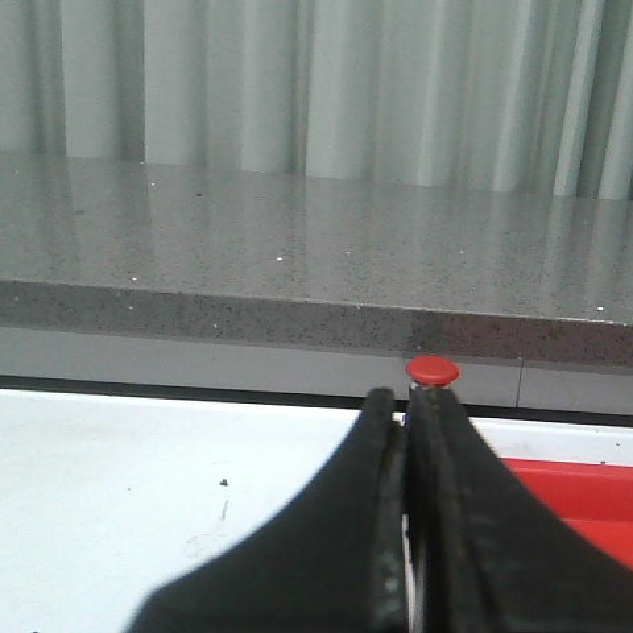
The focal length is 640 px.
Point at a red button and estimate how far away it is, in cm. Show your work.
Position in the image: (429, 369)
Edge pixels: (406, 370), (458, 370)
Span in the image = 458 - 406 = 52 px
Actual span: about 3.7 cm
Depth = focal length * actual span / span in the image = 640 * 3.7 / 52 = 45.5 cm
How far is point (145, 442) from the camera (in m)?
0.483
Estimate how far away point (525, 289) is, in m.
0.594
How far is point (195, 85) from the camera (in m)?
1.080
